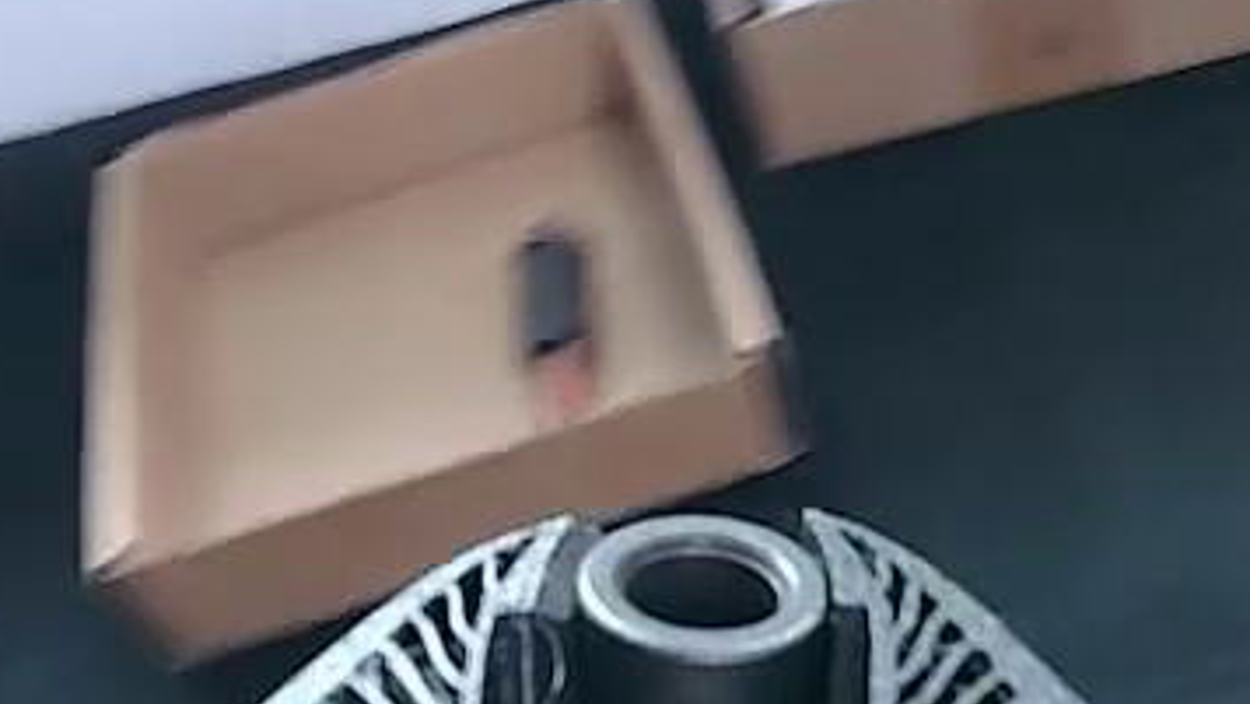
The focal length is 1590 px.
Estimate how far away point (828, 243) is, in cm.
43.2
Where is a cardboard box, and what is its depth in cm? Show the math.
Pixel: (316, 425)
Edges: (87, 427), (738, 210)
Size in the image = sqrt((738 - 87)^2 + (427 - 210)^2) = 686 px
Physical size ≈ 16.3 cm
Depth = focal length * physical size / size in the image = 1590 * 16.3 / 686 = 37.8 cm
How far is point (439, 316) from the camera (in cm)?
43.7
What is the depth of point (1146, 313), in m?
0.389
